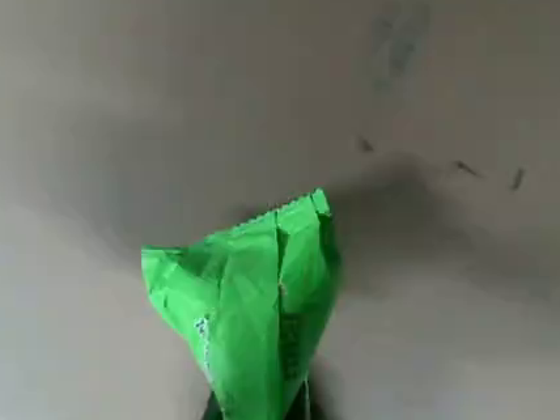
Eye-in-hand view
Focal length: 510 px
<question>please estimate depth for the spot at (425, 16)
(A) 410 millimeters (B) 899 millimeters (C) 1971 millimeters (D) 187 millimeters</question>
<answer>(D) 187 millimeters</answer>
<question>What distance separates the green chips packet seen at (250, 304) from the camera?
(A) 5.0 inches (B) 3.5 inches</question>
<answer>(A) 5.0 inches</answer>
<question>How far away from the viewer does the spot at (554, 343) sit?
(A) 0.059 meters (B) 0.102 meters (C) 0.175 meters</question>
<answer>(C) 0.175 meters</answer>
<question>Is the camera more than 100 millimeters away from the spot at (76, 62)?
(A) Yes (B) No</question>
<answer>(A) Yes</answer>
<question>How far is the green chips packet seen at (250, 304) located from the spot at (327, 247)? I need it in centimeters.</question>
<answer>2.5 centimeters</answer>
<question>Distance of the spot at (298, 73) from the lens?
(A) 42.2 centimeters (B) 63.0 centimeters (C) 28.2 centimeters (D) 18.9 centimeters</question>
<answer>(D) 18.9 centimeters</answer>
